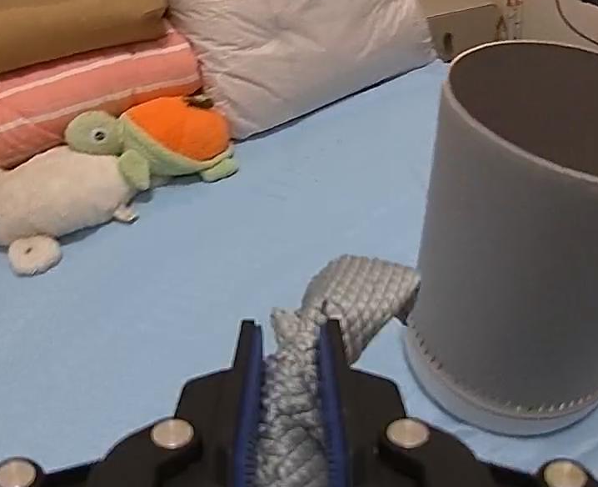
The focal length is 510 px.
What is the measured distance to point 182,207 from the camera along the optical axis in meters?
0.715

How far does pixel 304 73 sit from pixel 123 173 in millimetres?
334

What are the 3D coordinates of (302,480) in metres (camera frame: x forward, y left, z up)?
(0.103, -0.001, -0.052)

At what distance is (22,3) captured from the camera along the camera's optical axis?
0.646 metres

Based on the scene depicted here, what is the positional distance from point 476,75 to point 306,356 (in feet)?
1.185

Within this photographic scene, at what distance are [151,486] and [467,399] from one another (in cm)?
40.7

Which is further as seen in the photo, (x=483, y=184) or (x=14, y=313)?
(x=14, y=313)

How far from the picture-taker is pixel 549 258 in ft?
0.976

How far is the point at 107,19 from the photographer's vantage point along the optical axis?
26.85 inches

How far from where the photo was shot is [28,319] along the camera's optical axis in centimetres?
57.6

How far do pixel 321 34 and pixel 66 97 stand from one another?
1.392 ft

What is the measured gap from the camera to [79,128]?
2.269 ft

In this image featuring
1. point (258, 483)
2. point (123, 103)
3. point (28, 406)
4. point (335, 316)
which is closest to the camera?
point (258, 483)

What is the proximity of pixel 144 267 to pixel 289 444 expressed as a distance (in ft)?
1.836

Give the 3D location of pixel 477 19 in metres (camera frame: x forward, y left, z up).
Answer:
(1.361, -0.540, 0.661)

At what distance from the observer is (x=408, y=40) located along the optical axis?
91.4 centimetres

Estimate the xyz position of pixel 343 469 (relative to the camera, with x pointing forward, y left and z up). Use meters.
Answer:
(0.076, -0.007, -0.036)

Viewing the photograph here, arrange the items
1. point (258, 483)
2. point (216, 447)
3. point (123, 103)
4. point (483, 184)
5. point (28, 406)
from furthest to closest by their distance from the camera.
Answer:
point (123, 103) > point (28, 406) > point (483, 184) > point (258, 483) > point (216, 447)

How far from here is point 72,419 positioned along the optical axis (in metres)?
0.475

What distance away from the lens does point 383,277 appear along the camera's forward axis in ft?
0.441

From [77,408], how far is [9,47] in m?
0.540

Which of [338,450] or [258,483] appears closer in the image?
[338,450]
